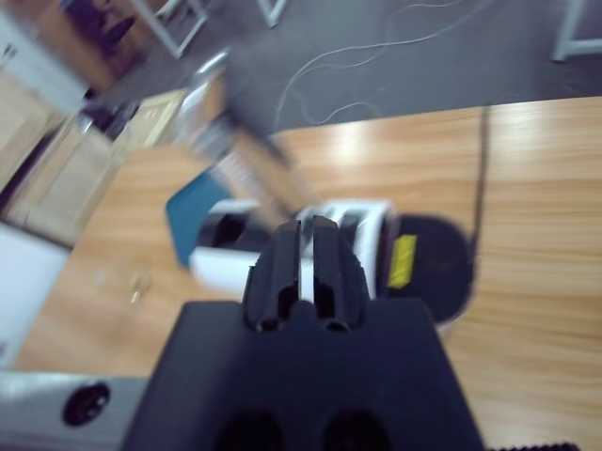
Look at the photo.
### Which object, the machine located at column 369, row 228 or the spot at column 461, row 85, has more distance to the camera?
The spot at column 461, row 85.

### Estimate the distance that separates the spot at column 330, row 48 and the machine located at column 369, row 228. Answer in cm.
Around 235.7 cm.

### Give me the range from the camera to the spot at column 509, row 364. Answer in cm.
Around 31.8 cm.

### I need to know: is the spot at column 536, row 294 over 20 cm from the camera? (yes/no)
Yes.

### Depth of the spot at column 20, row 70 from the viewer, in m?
Around 2.628 m.

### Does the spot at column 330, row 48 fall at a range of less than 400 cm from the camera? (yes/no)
Yes.

